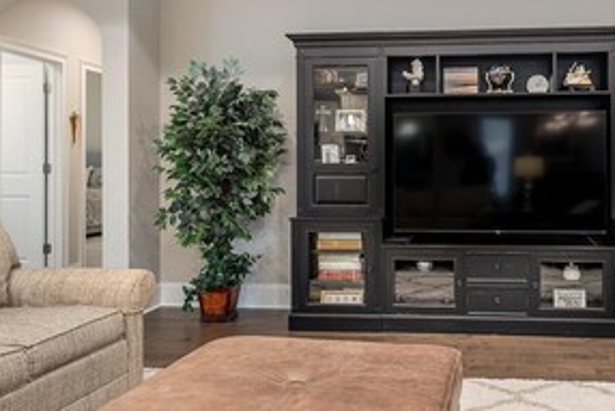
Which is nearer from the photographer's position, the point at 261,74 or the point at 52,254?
the point at 261,74

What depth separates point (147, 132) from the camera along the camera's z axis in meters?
5.17

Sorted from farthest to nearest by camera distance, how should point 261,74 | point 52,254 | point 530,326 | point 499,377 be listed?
point 52,254
point 261,74
point 530,326
point 499,377

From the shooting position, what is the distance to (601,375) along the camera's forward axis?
129 inches

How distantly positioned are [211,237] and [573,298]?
100 inches

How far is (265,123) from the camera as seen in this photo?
15.7 ft

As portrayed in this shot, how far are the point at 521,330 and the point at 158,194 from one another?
294cm

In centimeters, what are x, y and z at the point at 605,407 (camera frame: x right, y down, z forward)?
(134, 91, 280)

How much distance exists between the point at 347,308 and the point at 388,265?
0.42 meters

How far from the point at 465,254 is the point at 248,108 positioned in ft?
6.09

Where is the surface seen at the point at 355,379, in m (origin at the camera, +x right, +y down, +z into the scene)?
(0.16, 0.53, 2.00)

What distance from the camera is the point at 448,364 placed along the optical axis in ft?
7.07

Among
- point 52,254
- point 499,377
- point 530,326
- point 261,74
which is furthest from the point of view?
point 52,254

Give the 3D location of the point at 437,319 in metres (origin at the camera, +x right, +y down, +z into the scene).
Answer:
(0.90, 0.77, 4.38)

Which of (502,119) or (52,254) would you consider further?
(52,254)

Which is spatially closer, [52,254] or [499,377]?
[499,377]

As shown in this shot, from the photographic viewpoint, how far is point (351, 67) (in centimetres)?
462

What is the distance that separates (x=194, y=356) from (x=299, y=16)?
339 centimetres

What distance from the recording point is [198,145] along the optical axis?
4.68 metres

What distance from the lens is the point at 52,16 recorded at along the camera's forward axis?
246 inches

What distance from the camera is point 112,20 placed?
489 cm

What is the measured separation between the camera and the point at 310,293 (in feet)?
15.4

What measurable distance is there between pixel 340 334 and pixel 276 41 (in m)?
2.29
